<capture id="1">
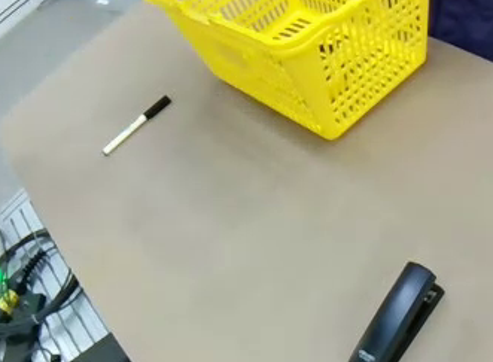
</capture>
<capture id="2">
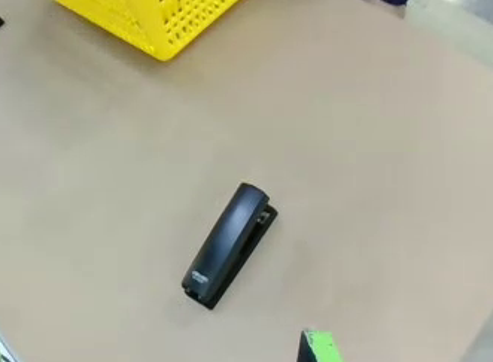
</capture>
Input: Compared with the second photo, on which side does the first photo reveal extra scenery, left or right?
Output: left
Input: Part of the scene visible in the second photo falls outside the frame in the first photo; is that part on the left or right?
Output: right
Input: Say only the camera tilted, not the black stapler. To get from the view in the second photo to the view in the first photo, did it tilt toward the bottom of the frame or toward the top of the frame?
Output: toward the top of the frame
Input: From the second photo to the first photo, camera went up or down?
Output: up
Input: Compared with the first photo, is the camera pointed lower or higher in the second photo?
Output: lower
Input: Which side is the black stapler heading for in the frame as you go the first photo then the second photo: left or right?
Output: left
